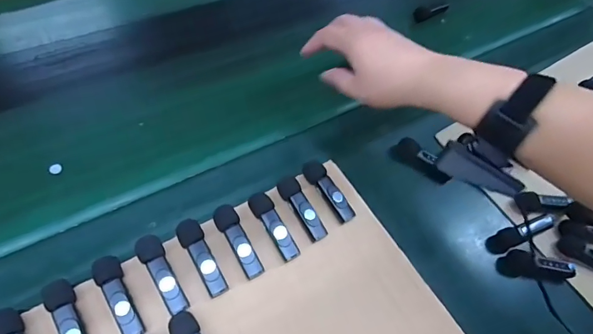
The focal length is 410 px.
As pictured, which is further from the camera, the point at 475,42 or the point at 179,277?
the point at 475,42

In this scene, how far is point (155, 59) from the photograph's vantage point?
48.5 cm

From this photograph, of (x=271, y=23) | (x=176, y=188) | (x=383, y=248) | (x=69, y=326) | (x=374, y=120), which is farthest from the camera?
(x=271, y=23)

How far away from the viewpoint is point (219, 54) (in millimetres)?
500

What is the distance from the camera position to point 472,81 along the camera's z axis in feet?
1.07

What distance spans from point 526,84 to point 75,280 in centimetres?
38.0

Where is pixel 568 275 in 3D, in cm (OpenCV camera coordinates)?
(26.4, 10.6, 40.0)

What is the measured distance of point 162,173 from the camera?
41.1 centimetres

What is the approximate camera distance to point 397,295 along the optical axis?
13.75 inches

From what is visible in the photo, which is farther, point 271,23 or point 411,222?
point 271,23

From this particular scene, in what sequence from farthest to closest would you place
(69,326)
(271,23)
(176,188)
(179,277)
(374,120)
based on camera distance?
1. (271,23)
2. (374,120)
3. (176,188)
4. (179,277)
5. (69,326)

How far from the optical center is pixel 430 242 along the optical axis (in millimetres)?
462

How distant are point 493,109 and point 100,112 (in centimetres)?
37.5

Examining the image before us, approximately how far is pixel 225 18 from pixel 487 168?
0.39 metres

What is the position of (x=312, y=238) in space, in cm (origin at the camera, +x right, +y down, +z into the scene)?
(1.4, 6.1, 35.4)

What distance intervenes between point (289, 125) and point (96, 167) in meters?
0.20

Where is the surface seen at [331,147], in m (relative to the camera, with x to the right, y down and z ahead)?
(0.039, -0.021, 0.457)

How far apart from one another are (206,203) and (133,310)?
12.0cm

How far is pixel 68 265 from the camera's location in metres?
0.34

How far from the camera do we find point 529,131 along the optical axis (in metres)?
0.30

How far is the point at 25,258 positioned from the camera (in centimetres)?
34.7

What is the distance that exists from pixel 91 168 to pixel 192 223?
0.447 ft

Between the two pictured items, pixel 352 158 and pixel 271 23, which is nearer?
pixel 352 158
